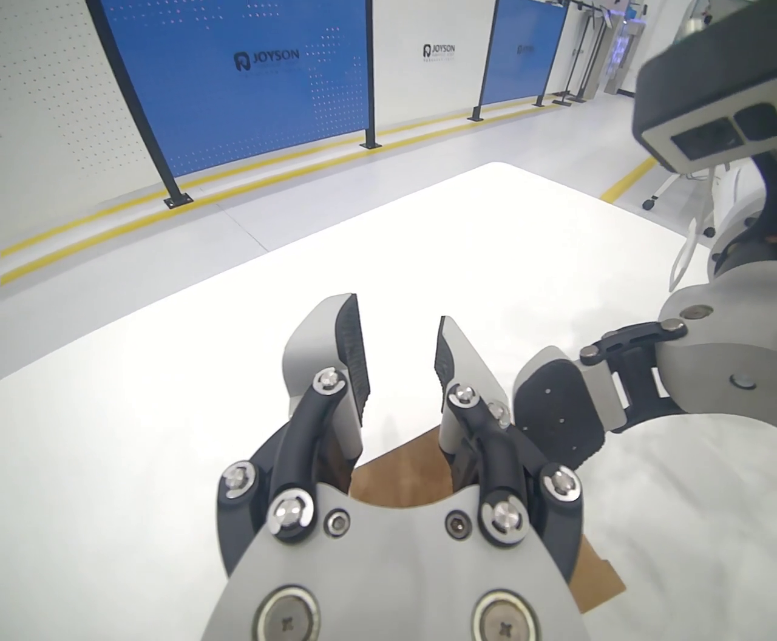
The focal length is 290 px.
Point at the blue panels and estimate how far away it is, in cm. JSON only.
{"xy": [243, 91], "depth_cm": 162.1}
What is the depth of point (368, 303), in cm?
33.2
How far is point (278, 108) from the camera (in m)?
1.809
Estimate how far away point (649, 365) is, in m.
0.122
